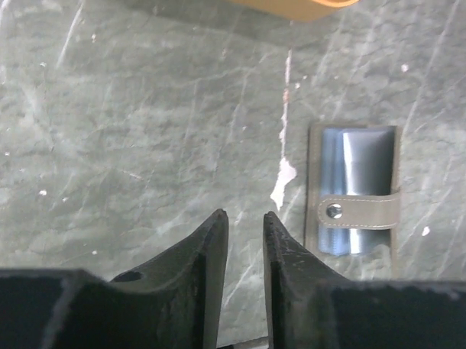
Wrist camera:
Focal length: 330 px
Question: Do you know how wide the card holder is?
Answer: roughly 2.7 in

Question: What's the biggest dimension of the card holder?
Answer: roughly 4.0 in

